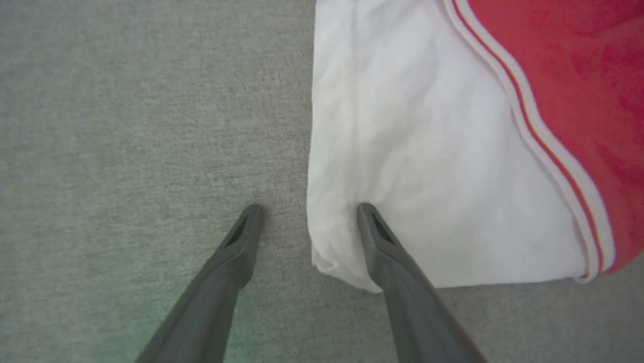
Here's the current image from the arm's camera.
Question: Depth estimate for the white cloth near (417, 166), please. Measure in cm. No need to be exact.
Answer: 10 cm

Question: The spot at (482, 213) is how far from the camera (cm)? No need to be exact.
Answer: 10 cm

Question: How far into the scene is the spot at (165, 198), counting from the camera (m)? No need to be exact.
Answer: 0.09 m

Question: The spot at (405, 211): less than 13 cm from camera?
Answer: yes

